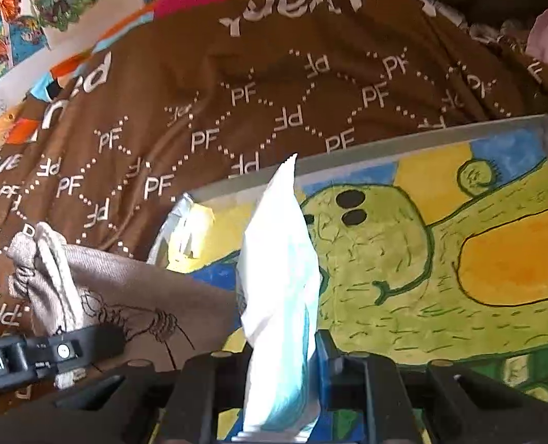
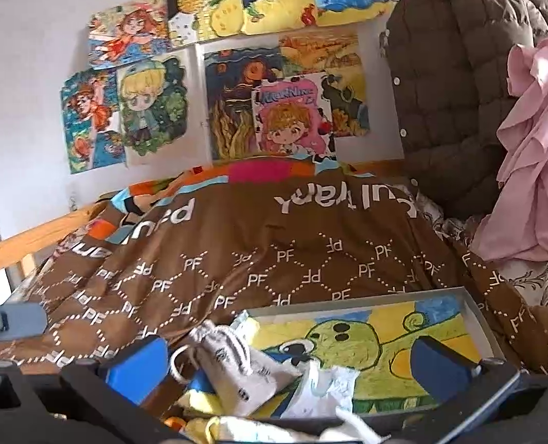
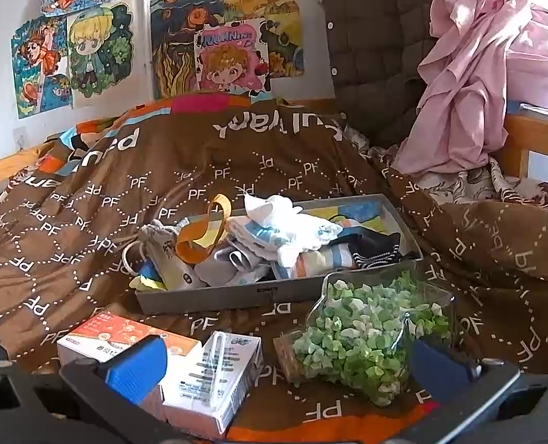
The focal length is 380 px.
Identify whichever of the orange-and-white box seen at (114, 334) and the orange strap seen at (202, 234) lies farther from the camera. the orange strap
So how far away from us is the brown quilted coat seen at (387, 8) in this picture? 81.6 centimetres
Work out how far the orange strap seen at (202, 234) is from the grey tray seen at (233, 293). 10.5 centimetres
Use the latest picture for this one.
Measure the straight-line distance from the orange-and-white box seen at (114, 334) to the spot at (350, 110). 84.0 centimetres
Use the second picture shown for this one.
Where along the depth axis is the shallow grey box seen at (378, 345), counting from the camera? 48.6 centimetres
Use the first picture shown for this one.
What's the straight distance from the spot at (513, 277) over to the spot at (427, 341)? 7.2 centimetres
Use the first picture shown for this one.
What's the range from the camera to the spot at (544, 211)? 23.0 centimetres
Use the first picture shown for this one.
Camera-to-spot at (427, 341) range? 19.7 centimetres
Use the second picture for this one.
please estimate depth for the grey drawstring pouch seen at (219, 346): 44.8 centimetres
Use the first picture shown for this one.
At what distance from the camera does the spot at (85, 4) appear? 81.7 centimetres
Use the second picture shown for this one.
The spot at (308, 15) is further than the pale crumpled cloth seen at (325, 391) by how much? 75.8 centimetres
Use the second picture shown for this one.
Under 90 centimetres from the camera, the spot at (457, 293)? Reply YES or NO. YES
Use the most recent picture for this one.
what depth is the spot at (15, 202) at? 71.5 centimetres
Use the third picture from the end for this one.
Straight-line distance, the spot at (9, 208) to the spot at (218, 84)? 31.9 centimetres
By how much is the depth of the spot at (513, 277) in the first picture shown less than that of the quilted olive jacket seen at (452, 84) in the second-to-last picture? 56.0 centimetres
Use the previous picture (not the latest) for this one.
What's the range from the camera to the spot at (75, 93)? 123.3 centimetres
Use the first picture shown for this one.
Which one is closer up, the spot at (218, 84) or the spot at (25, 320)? the spot at (25, 320)
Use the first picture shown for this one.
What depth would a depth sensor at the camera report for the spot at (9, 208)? 41.9 centimetres
